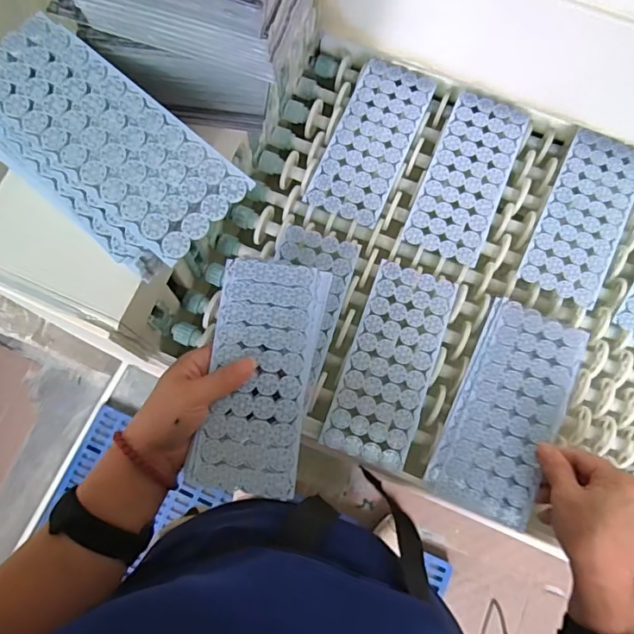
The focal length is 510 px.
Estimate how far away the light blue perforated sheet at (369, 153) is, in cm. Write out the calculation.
Opposite edges: (402, 68), (335, 215)
Real size: about 17.6 cm
Size in the image = sqrt((402 - 335)^2 + (215 - 68)^2) = 162 px
Depth = focal length * real size / size in the image = 510 * 17.6 / 162 = 55.4 cm
